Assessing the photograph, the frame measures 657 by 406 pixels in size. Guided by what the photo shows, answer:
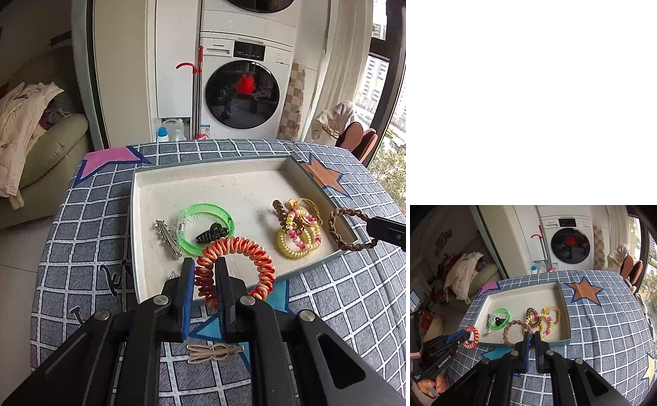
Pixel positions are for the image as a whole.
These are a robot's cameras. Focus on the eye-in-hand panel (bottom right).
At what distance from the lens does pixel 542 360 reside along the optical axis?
69 millimetres

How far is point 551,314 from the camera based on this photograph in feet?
0.87

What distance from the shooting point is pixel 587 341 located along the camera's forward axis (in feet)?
0.62

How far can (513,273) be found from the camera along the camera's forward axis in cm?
110.0

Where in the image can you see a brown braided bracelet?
[509,326]

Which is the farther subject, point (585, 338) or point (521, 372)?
point (585, 338)

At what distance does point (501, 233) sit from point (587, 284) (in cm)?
94.3

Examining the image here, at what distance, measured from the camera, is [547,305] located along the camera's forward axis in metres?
0.29

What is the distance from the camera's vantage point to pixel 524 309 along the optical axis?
0.30m

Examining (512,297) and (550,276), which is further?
(550,276)

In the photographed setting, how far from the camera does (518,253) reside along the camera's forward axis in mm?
869

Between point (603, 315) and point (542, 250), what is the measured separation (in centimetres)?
93.6

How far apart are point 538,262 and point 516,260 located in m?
0.41

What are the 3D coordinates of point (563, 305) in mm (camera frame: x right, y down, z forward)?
(91, -14, 255)

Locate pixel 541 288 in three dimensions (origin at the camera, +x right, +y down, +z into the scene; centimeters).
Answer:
(3.9, -8.1, 33.2)

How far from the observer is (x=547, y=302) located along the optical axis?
11.71 inches

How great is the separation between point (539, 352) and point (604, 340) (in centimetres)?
19.6
